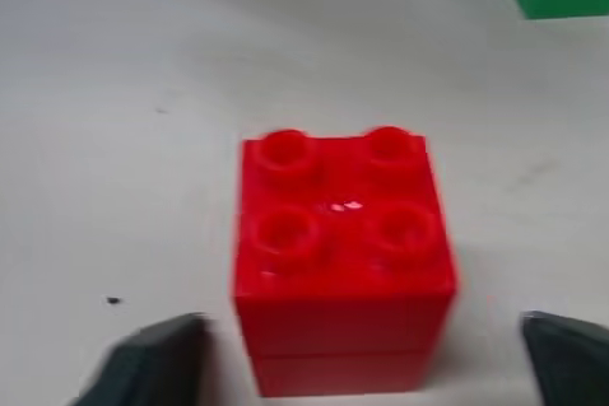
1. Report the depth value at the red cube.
7.4 centimetres
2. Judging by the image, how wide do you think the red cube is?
3.1 centimetres
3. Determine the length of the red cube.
4.5 centimetres
